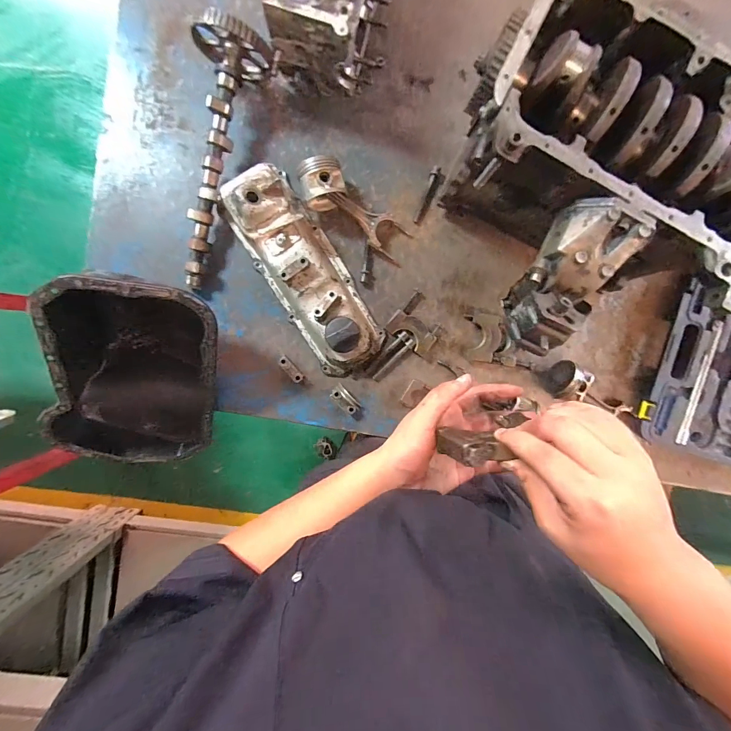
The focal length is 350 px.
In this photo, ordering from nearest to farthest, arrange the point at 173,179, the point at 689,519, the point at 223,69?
the point at 223,69, the point at 173,179, the point at 689,519

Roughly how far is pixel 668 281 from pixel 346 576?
2.740 ft

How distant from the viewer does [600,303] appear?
2.376 feet

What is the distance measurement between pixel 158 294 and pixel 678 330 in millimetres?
931

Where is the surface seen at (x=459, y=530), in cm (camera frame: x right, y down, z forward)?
(8.5, 15.0, 31.8)

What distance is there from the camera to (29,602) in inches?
37.76

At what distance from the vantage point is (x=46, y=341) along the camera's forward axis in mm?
492

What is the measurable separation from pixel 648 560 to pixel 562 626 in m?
0.090

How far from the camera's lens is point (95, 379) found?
661 millimetres

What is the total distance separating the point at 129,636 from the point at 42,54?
1.992 metres

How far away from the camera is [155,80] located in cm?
65.0

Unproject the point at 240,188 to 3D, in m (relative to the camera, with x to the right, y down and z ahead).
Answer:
(-0.215, -0.304, 0.603)

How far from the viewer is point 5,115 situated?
52.17 inches

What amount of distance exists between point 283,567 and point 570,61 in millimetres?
600

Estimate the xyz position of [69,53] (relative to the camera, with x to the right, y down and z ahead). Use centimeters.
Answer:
(-111.0, -117.1, 131.4)

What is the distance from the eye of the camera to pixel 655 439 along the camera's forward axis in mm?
708

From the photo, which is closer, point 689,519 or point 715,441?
point 715,441

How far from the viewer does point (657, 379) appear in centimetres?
70.8

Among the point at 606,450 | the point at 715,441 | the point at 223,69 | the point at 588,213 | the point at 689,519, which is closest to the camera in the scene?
the point at 606,450

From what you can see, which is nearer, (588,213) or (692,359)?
(588,213)

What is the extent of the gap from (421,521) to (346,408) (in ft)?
1.273

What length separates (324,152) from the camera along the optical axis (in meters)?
0.667

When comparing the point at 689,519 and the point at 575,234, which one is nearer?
the point at 575,234
